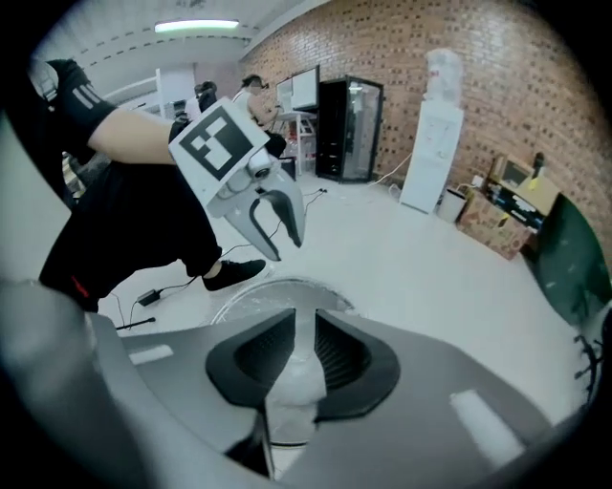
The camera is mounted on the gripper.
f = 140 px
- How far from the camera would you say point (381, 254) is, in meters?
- approximately 0.686 meters
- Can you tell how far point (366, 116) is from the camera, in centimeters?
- approximately 108.7 centimeters
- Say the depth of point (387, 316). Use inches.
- approximately 17.7 inches
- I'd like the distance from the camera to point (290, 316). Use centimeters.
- approximately 10.0 centimeters
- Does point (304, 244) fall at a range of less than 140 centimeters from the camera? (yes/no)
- yes
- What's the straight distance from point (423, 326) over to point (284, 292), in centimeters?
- approximately 54.3 centimeters
